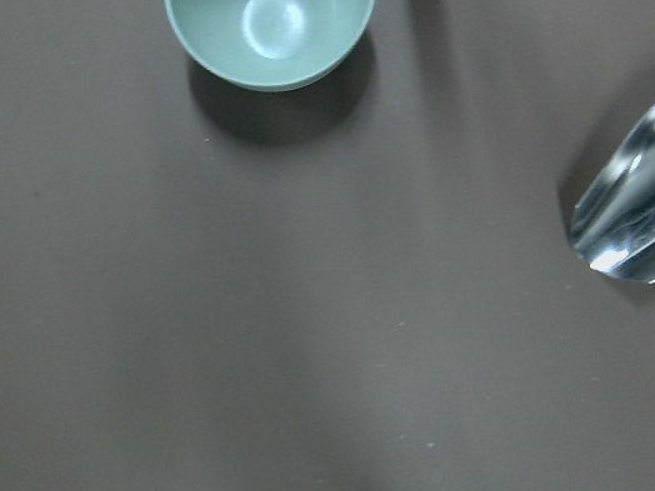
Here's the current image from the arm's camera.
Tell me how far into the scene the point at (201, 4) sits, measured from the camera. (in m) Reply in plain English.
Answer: Along the camera's viewing axis, the point at (201, 4) is 0.389 m out.
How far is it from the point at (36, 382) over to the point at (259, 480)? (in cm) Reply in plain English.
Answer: Straight-line distance, the point at (36, 382) to the point at (259, 480): 17.2 cm.
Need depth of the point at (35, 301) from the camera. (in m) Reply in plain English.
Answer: The point at (35, 301) is at a depth of 0.405 m.
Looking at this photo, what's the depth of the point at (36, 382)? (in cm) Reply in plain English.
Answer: Looking through the camera, the point at (36, 382) is about 40.1 cm away.
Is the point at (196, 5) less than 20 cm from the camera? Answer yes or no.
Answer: no
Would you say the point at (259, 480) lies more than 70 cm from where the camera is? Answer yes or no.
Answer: no
